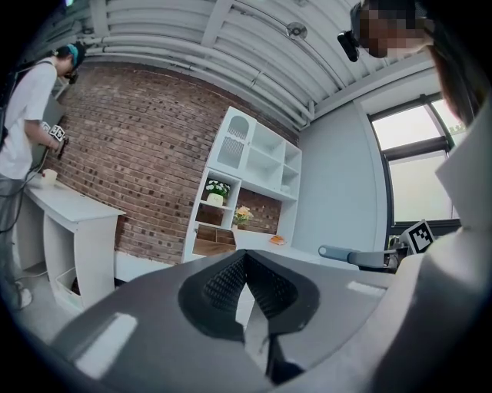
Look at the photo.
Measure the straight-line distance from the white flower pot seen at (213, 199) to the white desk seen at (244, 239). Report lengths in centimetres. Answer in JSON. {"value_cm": 49.1}
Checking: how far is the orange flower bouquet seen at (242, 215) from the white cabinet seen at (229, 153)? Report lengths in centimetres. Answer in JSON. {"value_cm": 52.0}
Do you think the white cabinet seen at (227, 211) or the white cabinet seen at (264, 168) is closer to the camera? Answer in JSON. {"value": "white cabinet seen at (227, 211)"}
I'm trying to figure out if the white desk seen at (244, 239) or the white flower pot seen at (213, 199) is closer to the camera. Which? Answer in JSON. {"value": "white flower pot"}
